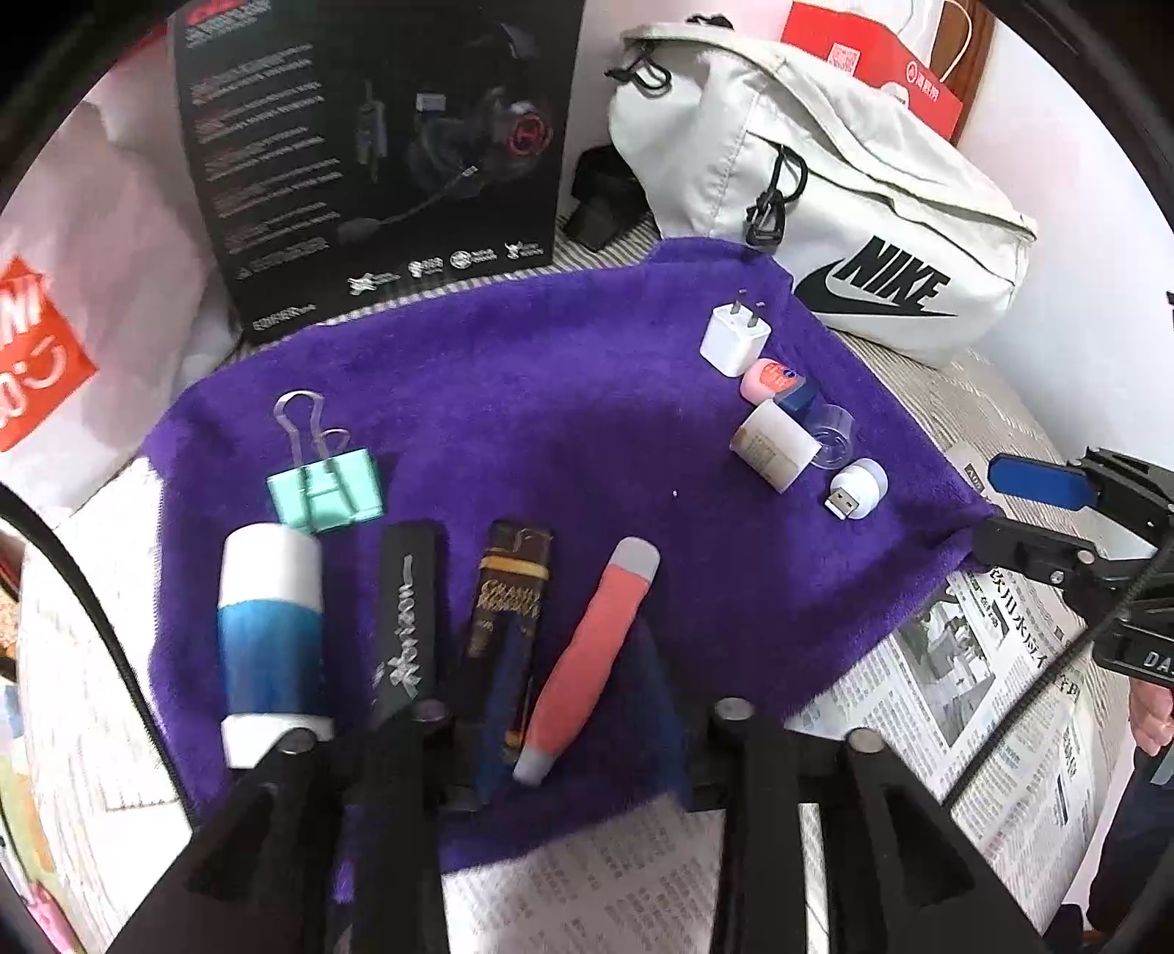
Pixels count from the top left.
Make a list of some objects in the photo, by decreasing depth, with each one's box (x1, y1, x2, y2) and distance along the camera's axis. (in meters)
1. white power adapter: [700, 290, 771, 378]; 0.206 m
2. purple towel: [144, 239, 989, 870]; 0.200 m
3. white power adapter: [825, 458, 889, 520]; 0.171 m
4. mint green binder clip: [267, 390, 384, 534]; 0.150 m
5. blue and white bottle: [218, 523, 333, 768]; 0.105 m

